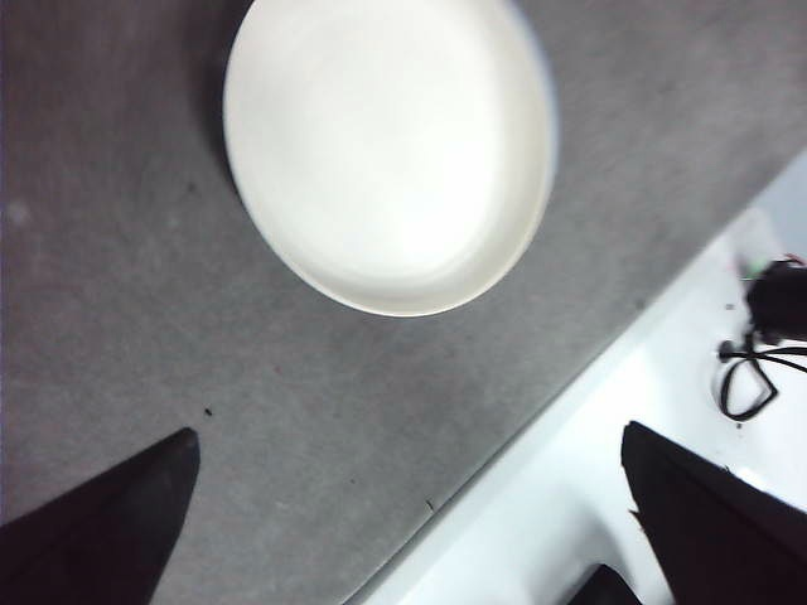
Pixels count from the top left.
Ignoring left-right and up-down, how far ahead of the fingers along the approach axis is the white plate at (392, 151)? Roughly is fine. That'd be 25 centimetres.
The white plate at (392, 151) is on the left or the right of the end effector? The white plate at (392, 151)? left.
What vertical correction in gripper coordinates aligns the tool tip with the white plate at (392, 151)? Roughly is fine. Go 4 centimetres up.
